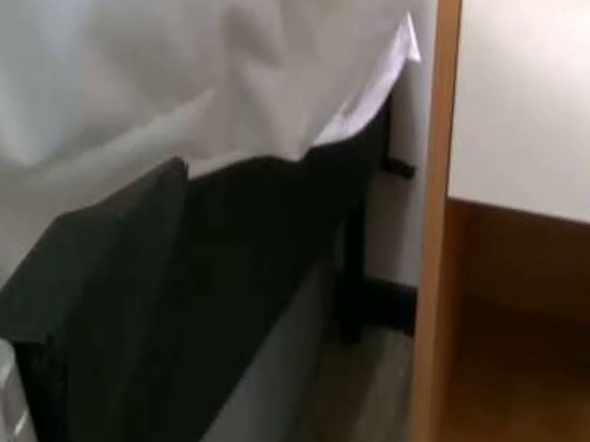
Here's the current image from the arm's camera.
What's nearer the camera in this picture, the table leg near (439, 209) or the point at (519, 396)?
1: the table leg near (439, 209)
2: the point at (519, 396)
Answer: 1: the table leg near (439, 209)
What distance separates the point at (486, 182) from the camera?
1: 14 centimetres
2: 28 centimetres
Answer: 2: 28 centimetres
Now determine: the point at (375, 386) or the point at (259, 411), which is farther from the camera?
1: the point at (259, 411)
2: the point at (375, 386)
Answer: 2: the point at (375, 386)
